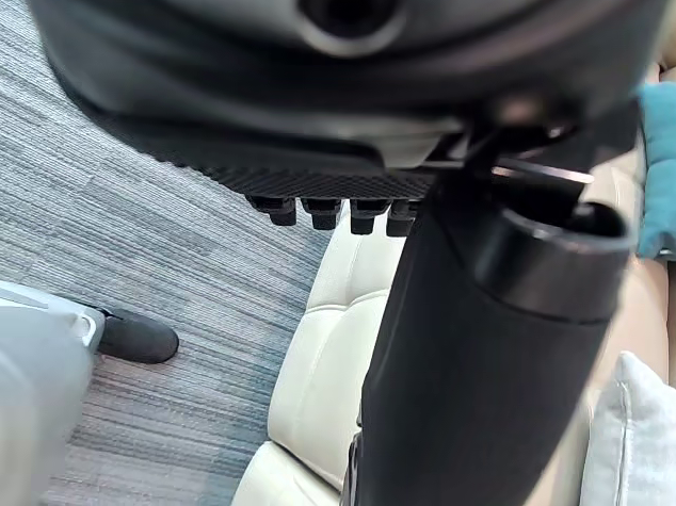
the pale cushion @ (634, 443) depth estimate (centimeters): 29.4
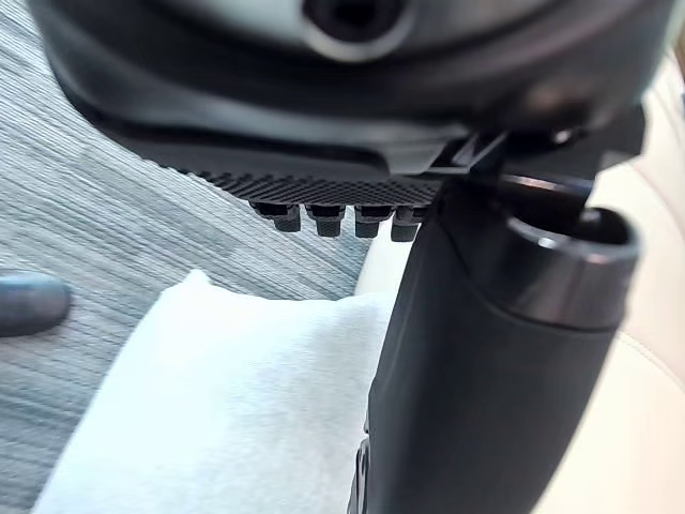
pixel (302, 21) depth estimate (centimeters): 3.9
